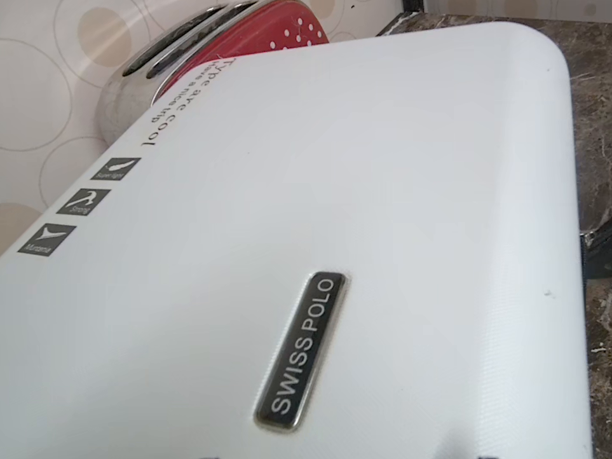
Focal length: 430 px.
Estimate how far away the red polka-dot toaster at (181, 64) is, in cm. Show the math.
Real span ≈ 25.0 cm
Edge pixels: (98, 104), (307, 6)
Apparent span = sqrt((307 - 98)^2 + (104 - 6)^2) = 231 px
Depth = focal length * real span / apparent span = 430 * 25.0 / 231 = 46.5 cm
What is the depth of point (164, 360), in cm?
14.7
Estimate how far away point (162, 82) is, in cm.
39.9
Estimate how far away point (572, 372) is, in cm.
12.3
